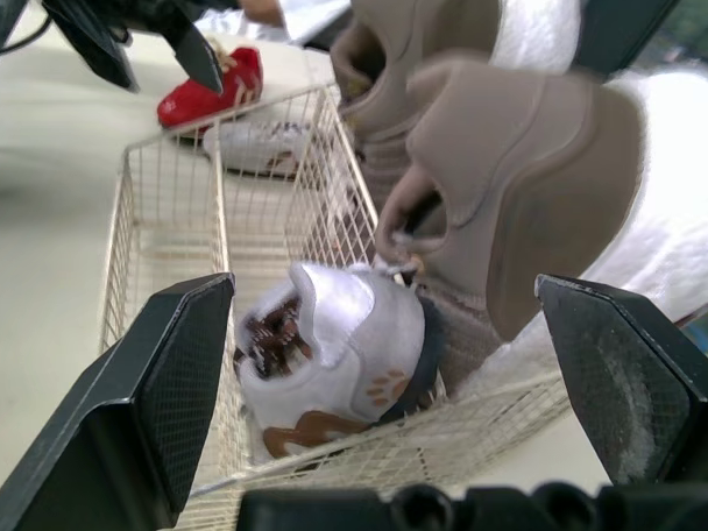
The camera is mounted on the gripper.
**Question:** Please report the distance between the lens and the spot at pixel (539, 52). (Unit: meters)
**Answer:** Around 0.213 meters.

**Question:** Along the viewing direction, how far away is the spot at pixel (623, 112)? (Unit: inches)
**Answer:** Its depth is about 5.4 inches.

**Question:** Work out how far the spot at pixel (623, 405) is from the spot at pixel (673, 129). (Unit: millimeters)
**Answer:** About 98 millimeters.

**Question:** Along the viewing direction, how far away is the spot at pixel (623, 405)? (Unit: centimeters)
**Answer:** It's about 7.2 centimeters away.

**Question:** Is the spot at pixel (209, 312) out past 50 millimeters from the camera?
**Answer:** Yep.

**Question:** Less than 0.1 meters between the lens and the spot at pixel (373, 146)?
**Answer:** Nope.

